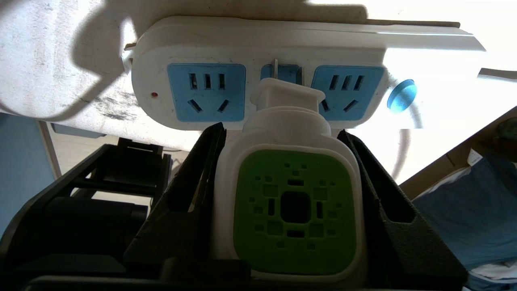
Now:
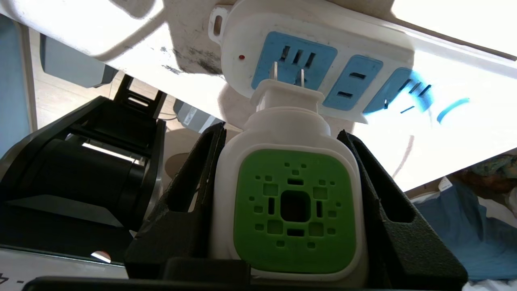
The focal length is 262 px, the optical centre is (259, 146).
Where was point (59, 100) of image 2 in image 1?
[77, 154]
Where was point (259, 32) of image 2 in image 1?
[158, 67]
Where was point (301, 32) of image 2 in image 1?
[199, 58]
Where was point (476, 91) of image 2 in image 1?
[412, 71]
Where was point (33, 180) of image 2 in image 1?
[38, 241]
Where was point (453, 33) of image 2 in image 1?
[375, 16]
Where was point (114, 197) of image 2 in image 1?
[119, 242]
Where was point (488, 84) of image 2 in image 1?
[421, 61]
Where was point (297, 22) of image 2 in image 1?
[190, 49]
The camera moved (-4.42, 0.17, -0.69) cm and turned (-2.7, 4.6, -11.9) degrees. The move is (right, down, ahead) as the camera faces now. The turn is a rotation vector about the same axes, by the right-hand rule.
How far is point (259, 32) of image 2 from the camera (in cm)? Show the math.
Same point in image 1: (158, 67)
Lens distortion: small
Without the rotation = (158, 67) rotated by (2.7, -4.6, 11.9) degrees = (152, 28)
Shift in x = 152 − 259 = -107 px
Pixels from centre = 152 − 259 = -107 px
Depth = (focal length × move right − pixels from centre × move ahead) ÷ shift = (262 × (-4.42) − (-107) × (-0.69)) ÷ (-107) = (-1158.04 − 73.83) ÷ (-107) = -1231.87 ÷ (-107) = 11.5 cm
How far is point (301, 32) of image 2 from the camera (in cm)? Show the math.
Same point in image 1: (199, 58)
Lens distortion: small
Without the rotation = (199, 58) rotated by (2.7, -4.6, 11.9) degrees = (197, 29)
Shift in x = 197 − 301 = -104 px
Pixels from centre = 197 − 259 = -62 px
Depth = (focal length × move right − pixels from centre × move ahead) ÷ shift = (262 × (-4.42) − (-62) × (-0.69)) ÷ (-104) = (-1158.04 − 42.78) ÷ (-104) = -1200.82 ÷ (-104) = 11.5 cm
